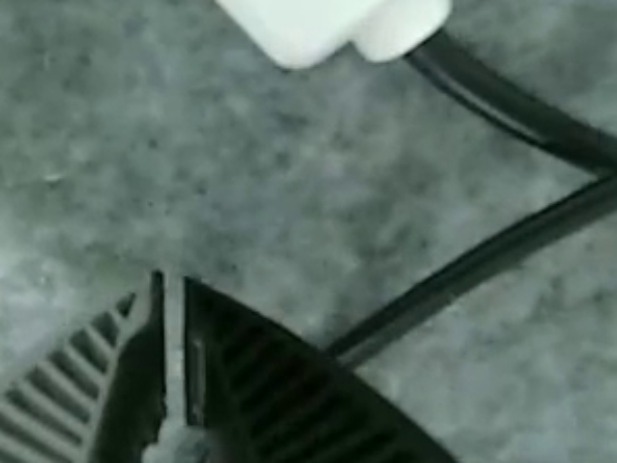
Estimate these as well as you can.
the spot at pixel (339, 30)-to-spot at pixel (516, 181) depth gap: 2.5 centimeters
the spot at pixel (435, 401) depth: 14.0 centimeters
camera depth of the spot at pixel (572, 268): 12.9 centimeters
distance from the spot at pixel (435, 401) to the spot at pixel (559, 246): 3.0 centimeters
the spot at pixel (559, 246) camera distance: 12.7 centimeters
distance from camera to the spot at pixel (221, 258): 12.6 centimeters
